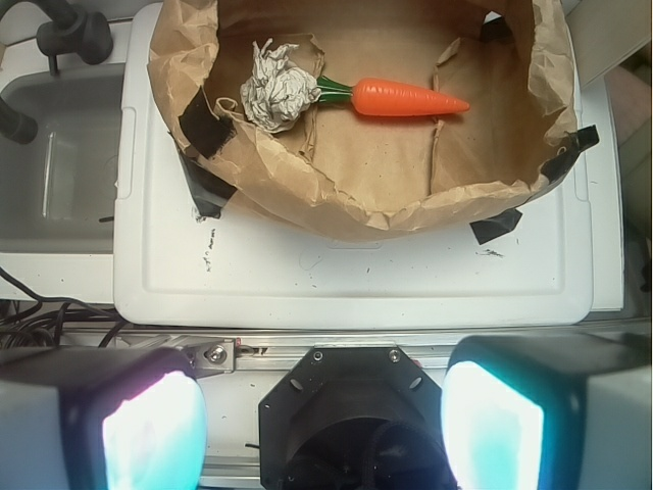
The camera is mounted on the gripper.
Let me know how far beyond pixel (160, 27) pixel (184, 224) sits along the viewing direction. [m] 0.094
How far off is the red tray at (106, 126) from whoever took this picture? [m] Red tray not found
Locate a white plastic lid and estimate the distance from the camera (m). (347, 277), 0.280 meters
